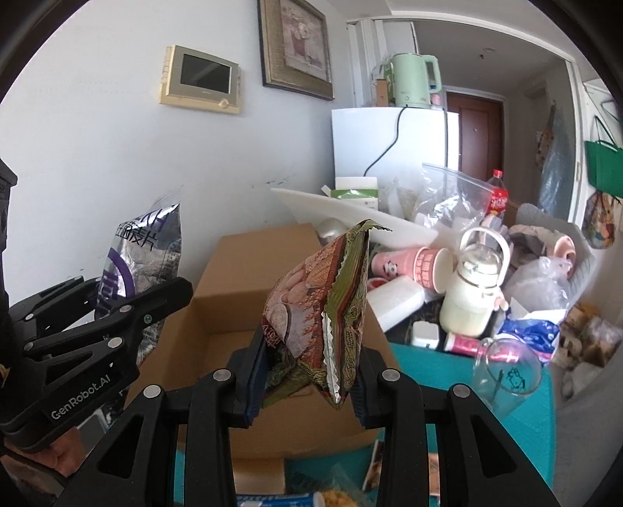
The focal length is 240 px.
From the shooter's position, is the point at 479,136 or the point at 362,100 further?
the point at 479,136

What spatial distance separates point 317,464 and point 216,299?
280 mm

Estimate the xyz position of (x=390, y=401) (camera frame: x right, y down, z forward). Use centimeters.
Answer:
(2.8, 4.5, 6.7)

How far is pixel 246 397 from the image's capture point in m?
0.07

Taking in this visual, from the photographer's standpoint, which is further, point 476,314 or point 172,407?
point 476,314

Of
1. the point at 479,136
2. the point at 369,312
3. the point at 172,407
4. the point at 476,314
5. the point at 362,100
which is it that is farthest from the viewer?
the point at 479,136

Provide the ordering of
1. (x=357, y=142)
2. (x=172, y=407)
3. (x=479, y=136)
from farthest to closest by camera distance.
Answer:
(x=479, y=136), (x=357, y=142), (x=172, y=407)

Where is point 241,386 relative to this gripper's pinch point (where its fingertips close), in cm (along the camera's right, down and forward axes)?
(-2.4, 0.5, -5.6)

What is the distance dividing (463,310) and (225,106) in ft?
2.16

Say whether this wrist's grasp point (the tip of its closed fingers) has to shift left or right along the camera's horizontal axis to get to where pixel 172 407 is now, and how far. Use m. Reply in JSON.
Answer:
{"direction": "left", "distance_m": 0.046}

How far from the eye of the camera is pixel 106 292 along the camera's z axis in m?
0.10

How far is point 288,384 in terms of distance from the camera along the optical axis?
0.10 m

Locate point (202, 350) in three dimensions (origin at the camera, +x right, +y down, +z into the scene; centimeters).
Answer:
(-17.0, 13.7, 35.0)

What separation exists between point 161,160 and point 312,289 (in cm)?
48.3

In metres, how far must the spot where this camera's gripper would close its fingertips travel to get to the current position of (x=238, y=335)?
0.30

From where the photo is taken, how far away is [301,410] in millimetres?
239

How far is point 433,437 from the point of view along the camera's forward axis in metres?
0.21

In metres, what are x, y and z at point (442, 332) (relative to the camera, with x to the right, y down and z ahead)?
(0.243, 0.119, 0.370)

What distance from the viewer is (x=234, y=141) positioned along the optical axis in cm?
55.7

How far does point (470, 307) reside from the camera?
309 millimetres

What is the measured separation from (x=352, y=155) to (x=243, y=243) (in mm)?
626

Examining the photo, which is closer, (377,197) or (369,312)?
(369,312)

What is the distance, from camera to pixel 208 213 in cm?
54.4

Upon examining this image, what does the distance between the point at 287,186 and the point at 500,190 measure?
28.21 inches

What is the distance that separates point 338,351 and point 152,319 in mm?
94

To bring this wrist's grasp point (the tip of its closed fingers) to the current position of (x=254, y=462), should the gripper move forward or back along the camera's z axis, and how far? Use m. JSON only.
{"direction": "forward", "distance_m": 0.054}

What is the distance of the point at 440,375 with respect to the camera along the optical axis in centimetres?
29.1
